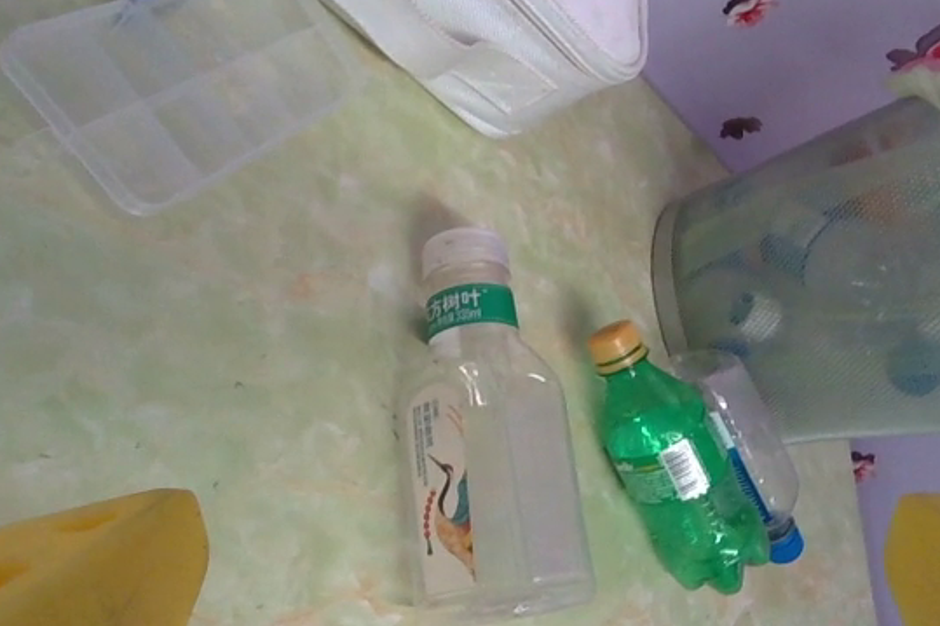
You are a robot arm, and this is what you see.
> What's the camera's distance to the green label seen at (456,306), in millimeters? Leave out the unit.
296
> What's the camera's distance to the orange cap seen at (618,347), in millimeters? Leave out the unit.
376
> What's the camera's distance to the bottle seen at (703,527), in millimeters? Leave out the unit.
378
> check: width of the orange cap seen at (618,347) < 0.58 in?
No.
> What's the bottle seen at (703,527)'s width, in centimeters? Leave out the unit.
5.7
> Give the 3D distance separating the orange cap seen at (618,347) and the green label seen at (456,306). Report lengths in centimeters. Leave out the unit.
11.6
